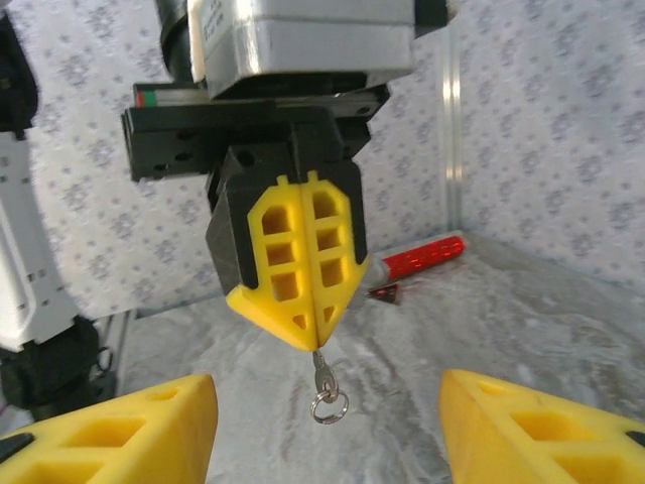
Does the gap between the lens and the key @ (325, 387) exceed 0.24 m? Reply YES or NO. NO
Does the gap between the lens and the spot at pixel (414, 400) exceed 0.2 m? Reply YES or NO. YES
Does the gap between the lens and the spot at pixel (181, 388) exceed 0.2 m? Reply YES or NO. NO
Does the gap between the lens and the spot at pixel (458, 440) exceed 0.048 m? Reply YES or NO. YES
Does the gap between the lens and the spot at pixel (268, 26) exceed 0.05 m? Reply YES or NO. YES
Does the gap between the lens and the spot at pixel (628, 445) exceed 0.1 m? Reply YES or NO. NO
